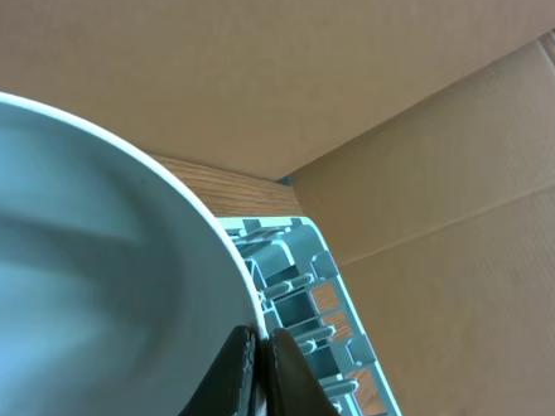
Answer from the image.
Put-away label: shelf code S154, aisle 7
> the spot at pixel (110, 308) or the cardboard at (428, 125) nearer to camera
The spot at pixel (110, 308) is in front.
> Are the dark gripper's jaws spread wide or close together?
Close together
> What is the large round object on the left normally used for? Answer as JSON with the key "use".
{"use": "holding food"}
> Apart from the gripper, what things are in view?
A bowl, a slotted plastic piece, cardboard and a wooden surface
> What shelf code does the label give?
The label gives shelf code S154.
